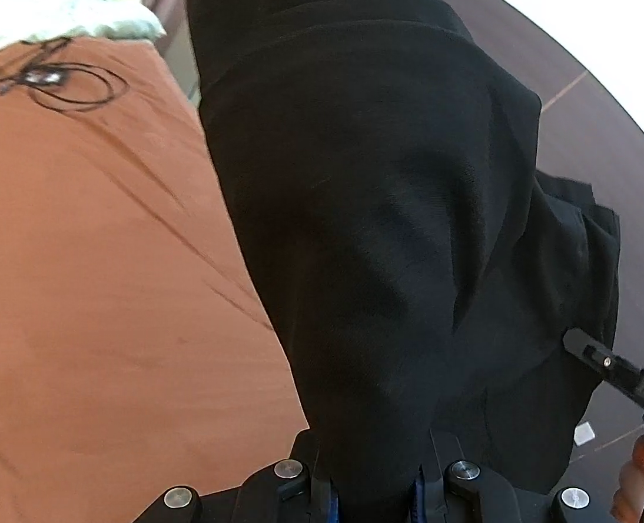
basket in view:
No.
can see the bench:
No.
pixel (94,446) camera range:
23.7 cm.
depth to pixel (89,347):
29.3 cm.
